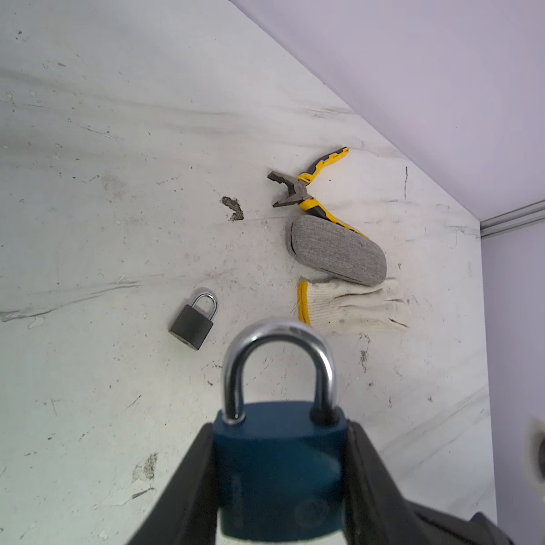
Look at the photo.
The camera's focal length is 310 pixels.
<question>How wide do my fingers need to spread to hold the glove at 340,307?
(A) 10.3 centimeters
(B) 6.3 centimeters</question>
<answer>B</answer>
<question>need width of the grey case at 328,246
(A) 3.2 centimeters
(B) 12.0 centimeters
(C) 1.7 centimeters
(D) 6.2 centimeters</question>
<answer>D</answer>
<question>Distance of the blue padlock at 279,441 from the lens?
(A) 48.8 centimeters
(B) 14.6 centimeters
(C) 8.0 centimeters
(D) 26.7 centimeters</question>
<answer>C</answer>
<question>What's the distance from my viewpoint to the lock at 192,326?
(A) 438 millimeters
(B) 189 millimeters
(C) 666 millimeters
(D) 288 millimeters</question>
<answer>D</answer>
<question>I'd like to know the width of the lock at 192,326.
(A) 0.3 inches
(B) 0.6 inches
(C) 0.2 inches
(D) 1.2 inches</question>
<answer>D</answer>
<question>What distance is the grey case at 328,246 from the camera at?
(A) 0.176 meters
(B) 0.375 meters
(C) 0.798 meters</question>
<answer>B</answer>
